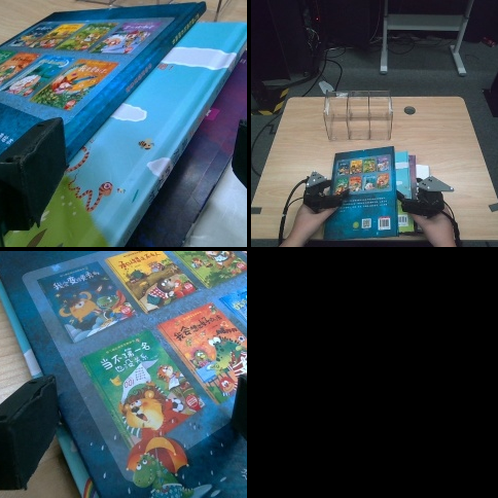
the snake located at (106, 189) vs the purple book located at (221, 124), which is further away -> The purple book.
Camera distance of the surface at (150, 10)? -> 20.8 cm.
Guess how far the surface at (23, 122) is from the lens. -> 12.6 cm.
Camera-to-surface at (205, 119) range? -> 13.6 cm.
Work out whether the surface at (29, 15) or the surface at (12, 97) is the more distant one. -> The surface at (29, 15).
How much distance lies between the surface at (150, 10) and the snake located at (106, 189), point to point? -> 17.8 cm.
